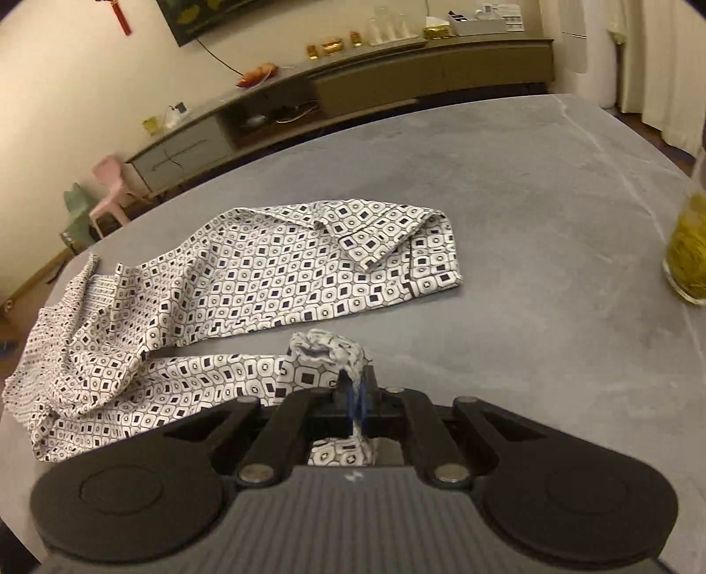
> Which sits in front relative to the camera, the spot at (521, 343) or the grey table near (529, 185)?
The spot at (521, 343)
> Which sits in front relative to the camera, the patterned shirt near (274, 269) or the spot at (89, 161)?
The patterned shirt near (274, 269)
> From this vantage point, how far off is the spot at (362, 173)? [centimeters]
38.9 cm
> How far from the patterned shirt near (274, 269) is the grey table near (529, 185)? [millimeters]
274 mm
